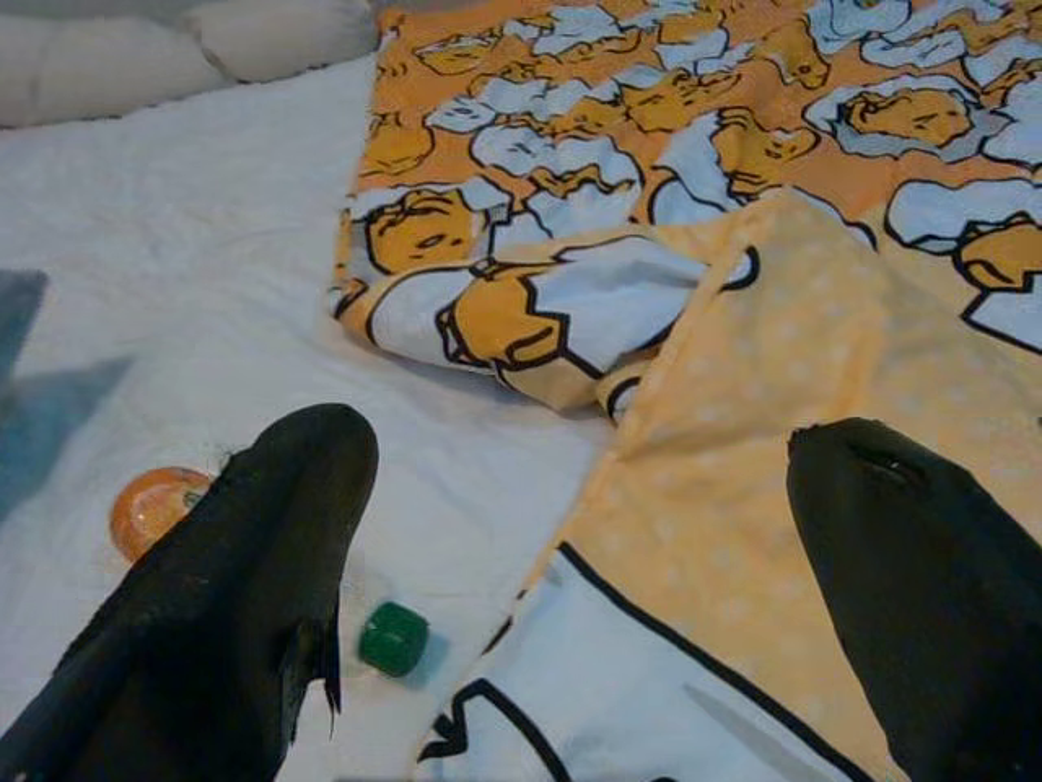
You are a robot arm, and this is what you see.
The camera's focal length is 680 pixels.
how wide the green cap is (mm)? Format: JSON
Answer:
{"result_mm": 29}
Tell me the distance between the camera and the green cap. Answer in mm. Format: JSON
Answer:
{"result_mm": 295}
